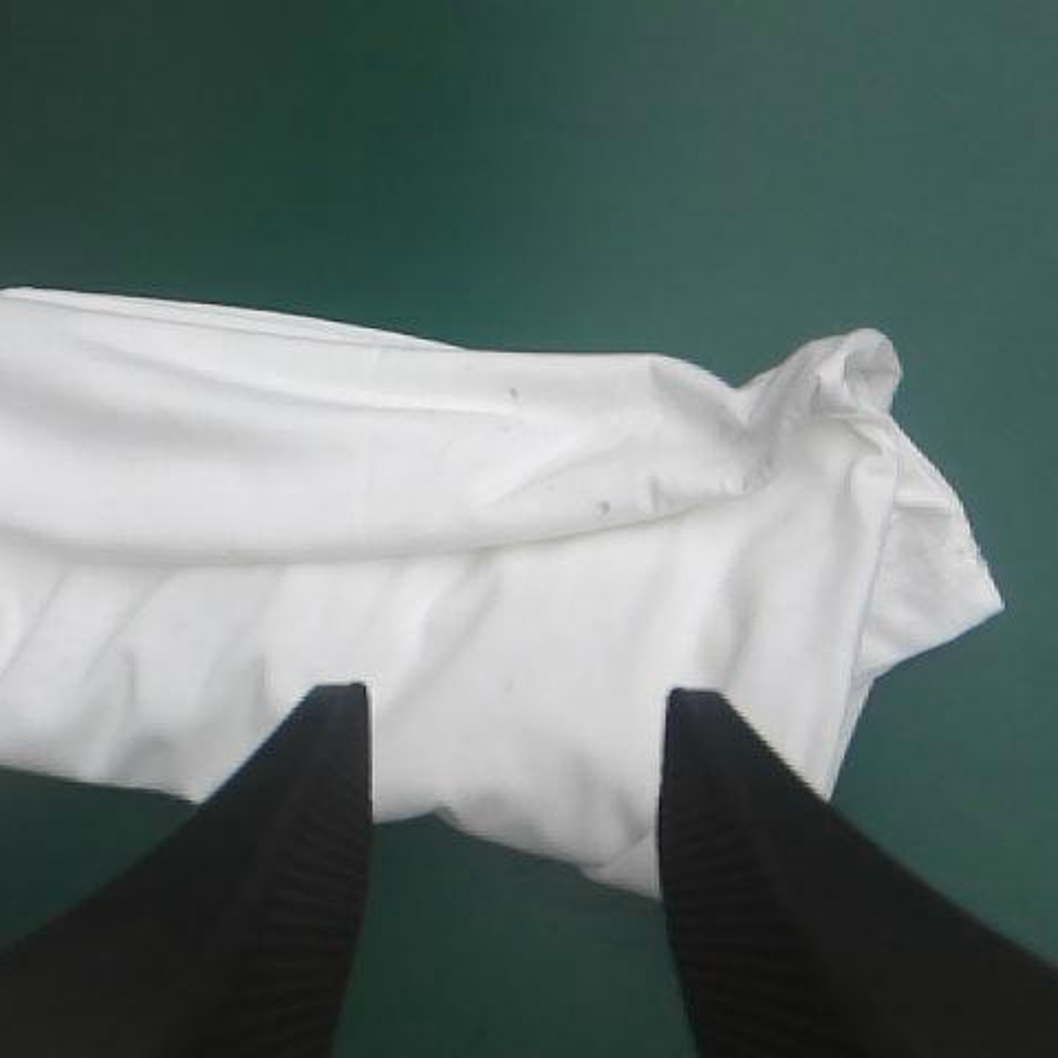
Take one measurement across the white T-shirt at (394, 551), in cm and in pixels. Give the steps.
Physical span: about 14.0 cm
Endpoints: (381, 818), (405, 338)
Span in pixels = sqrt((405 - 381)^2 + (818 - 338)^2) = 481 px
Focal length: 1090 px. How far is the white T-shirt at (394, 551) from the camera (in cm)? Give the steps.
Depth = focal length * physical span / span in pixels = 1090 * 14.0 / 481 = 31.7 cm
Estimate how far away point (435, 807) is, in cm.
28.7
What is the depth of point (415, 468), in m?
0.311
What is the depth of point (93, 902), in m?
0.077
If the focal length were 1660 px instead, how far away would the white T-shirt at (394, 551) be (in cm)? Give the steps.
Depth = focal length * physical span / span in pixels = 1660 * 14.0 / 481 = 48.3 cm
